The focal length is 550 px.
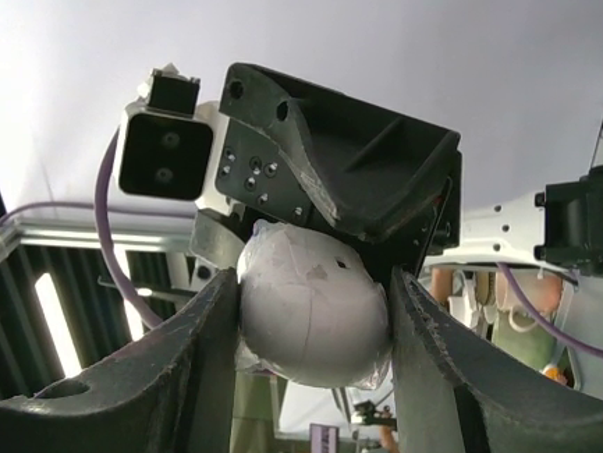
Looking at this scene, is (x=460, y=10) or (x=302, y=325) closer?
(x=302, y=325)

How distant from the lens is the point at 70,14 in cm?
73.1

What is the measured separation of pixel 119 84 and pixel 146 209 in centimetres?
22.2

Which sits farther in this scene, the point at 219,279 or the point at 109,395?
the point at 219,279

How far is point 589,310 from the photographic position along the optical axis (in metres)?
0.743

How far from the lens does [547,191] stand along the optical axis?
447mm

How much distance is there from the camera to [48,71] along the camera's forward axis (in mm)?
788

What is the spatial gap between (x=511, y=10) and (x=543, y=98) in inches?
5.08

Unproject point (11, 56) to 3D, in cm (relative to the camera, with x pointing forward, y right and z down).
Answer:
(78.3, -40.9, -24.1)

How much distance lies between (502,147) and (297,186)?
60.5 centimetres

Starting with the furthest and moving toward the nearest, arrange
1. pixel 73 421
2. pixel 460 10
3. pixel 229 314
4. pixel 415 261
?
pixel 460 10, pixel 415 261, pixel 229 314, pixel 73 421

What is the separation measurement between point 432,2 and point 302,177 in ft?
1.883

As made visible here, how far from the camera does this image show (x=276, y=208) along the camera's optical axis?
0.783 feet

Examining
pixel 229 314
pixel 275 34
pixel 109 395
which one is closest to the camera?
pixel 109 395

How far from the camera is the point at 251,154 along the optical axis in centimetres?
24.3

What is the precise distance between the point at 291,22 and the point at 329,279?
0.621 meters

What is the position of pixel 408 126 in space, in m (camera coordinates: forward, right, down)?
(0.203, 0.041, -0.038)

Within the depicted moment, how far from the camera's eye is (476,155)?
2.532ft

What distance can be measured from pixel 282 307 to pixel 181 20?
665 mm

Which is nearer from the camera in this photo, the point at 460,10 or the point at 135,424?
the point at 135,424

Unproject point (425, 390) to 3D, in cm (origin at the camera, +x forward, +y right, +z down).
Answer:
(10.2, 2.3, 3.1)

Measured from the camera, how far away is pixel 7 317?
2.539 metres

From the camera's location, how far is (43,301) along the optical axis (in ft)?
8.664
